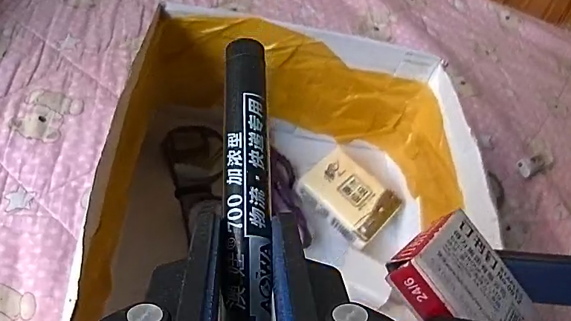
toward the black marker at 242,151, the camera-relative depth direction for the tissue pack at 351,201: closer
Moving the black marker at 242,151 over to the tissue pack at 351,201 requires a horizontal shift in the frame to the right.
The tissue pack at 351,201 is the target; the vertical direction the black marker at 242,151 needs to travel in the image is down.
